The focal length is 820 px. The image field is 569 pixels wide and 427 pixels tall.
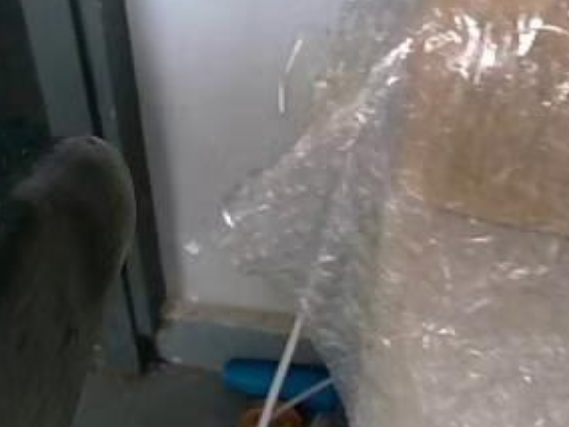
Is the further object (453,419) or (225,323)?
(225,323)

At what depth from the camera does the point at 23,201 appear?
78mm

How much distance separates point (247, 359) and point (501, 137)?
85.8 cm

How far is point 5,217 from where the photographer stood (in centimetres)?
7.5

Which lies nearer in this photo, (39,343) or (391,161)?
(39,343)

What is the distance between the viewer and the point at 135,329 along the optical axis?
0.989m

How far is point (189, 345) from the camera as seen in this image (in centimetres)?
100.8

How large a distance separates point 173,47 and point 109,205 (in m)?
0.738

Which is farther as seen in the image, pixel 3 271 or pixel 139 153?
pixel 139 153

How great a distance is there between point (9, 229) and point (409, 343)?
0.138 m

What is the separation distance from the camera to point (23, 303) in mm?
71

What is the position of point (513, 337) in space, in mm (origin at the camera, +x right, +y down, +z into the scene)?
(49, 26, 174)

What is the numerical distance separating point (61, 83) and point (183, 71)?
4.73 inches

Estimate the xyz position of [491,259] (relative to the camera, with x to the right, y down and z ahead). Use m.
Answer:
(0.043, 0.009, 0.166)

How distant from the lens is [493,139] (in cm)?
15.3

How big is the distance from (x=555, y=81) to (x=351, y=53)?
0.152ft

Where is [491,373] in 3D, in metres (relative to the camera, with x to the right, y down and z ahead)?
(0.047, 0.036, 0.183)

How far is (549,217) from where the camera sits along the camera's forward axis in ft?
0.507

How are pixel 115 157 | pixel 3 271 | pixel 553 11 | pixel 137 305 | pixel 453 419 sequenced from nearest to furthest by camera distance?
1. pixel 3 271
2. pixel 115 157
3. pixel 553 11
4. pixel 453 419
5. pixel 137 305

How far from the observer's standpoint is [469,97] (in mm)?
152

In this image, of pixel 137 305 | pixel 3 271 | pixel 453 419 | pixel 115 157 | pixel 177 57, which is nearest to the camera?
pixel 3 271

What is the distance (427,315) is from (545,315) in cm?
2.9

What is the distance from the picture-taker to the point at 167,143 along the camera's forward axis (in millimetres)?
883
